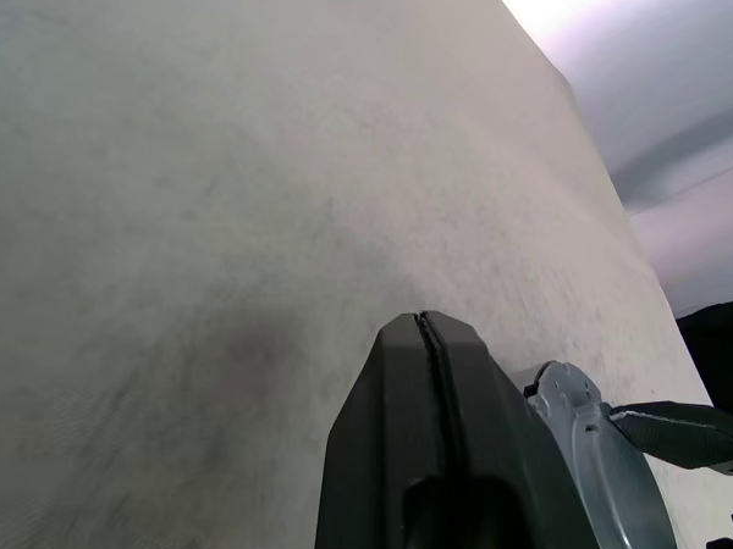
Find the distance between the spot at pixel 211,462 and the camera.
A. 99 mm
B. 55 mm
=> A
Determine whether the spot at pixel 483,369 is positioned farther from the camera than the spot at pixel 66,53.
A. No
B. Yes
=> A
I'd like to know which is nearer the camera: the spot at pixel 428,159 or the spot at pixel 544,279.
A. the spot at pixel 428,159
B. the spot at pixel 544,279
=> A
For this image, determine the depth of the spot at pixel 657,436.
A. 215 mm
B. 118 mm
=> A
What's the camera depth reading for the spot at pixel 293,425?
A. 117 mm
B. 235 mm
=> A
